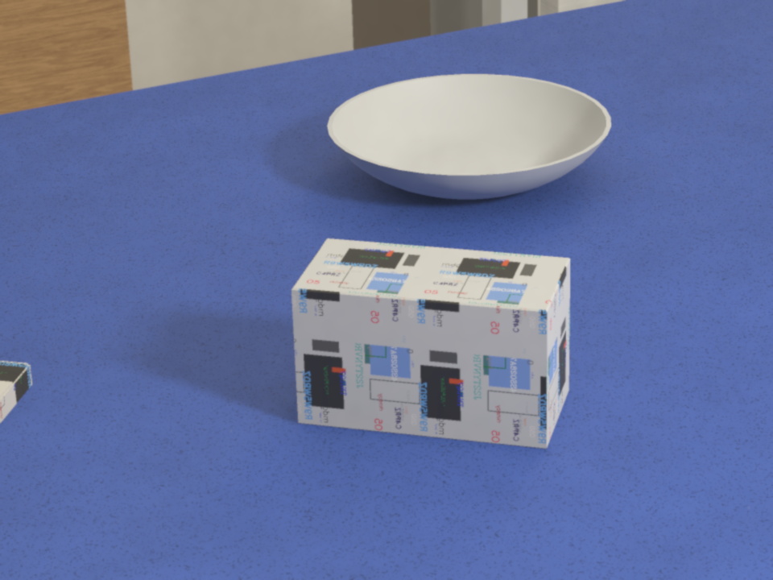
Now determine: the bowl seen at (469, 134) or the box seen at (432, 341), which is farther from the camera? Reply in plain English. The bowl is the farther one.
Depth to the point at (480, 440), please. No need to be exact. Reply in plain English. Estimated at 1.0 m.
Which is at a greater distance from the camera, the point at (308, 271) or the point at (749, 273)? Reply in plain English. The point at (749, 273) sits farther back.
